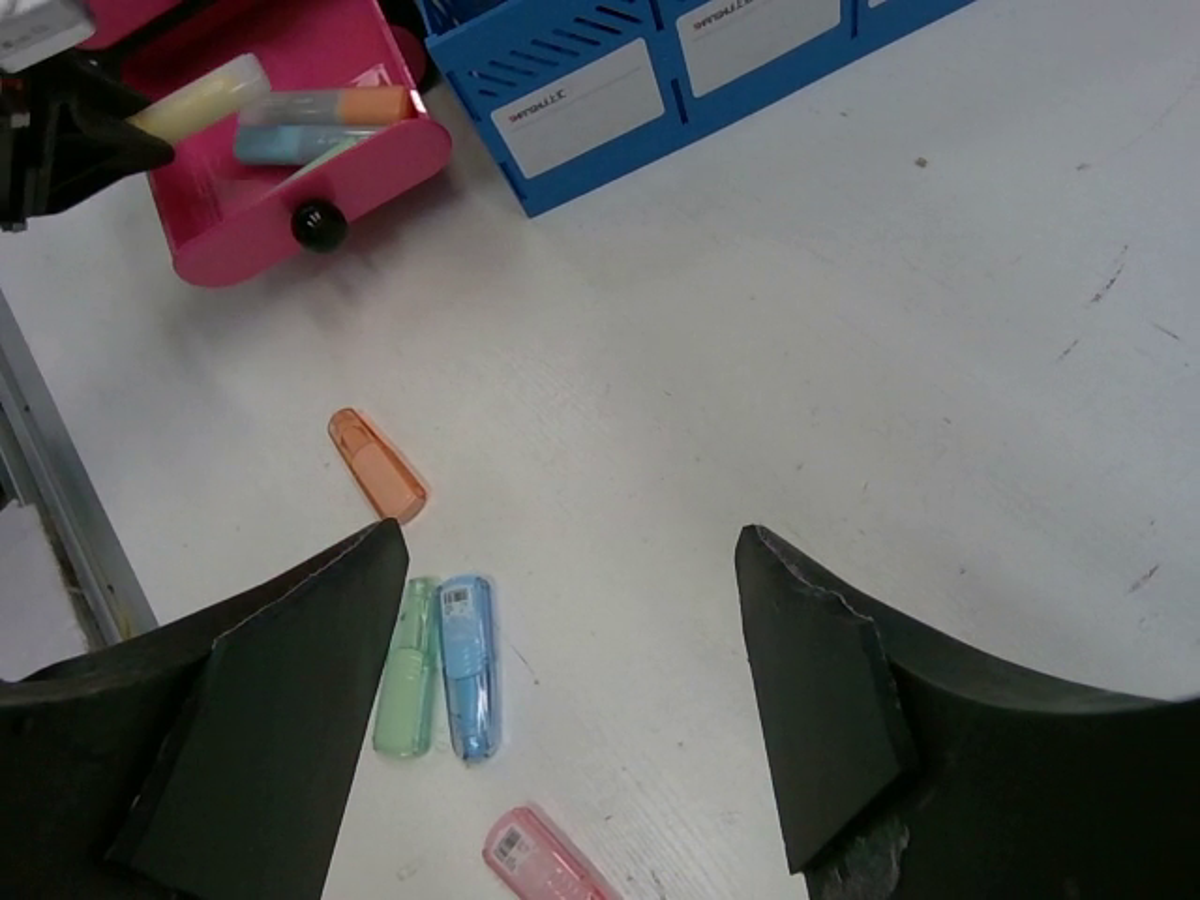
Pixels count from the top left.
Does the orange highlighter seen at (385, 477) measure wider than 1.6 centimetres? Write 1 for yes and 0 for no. 1
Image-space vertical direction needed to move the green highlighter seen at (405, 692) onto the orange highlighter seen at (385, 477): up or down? up
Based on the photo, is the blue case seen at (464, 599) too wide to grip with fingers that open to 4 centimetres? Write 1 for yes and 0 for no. 0
